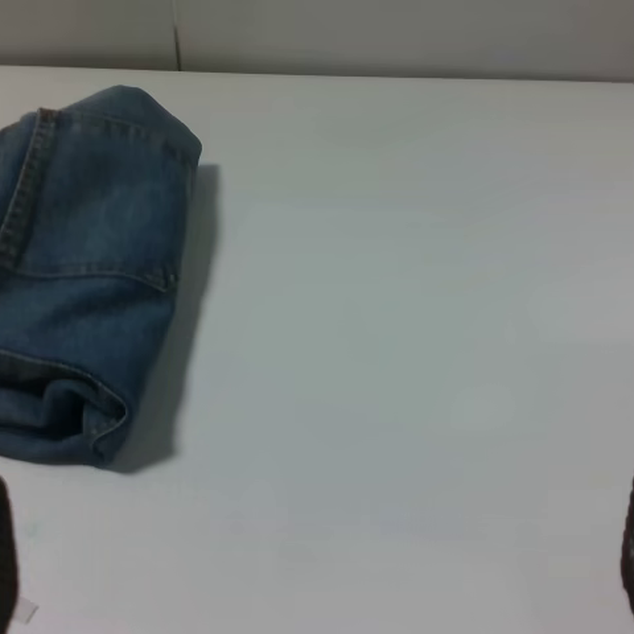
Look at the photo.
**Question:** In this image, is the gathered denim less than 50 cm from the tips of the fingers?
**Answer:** Yes.

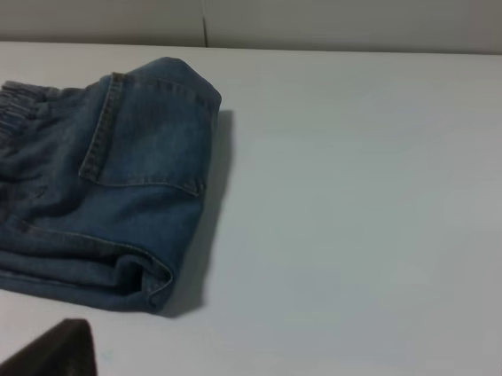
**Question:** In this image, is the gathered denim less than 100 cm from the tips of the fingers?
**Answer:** Yes.

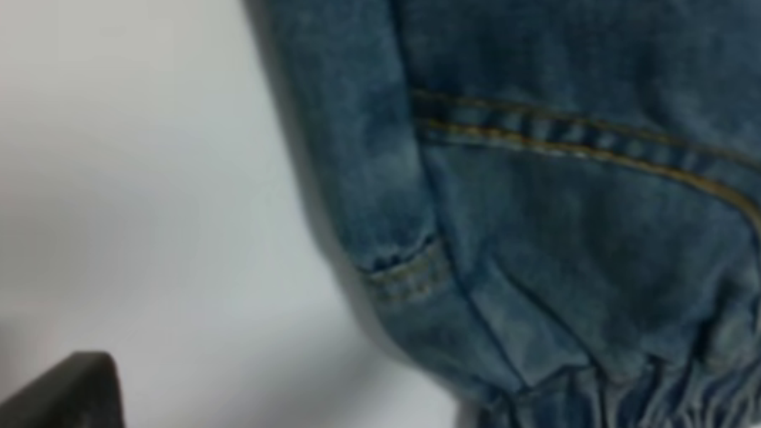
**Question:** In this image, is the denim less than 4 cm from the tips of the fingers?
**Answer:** No.

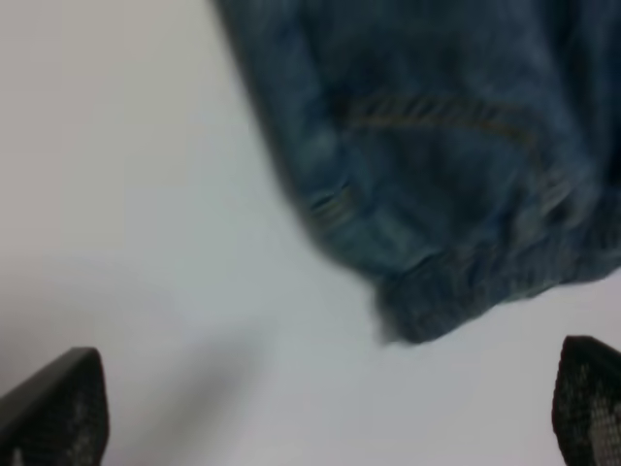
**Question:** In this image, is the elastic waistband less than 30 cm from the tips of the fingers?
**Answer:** Yes.

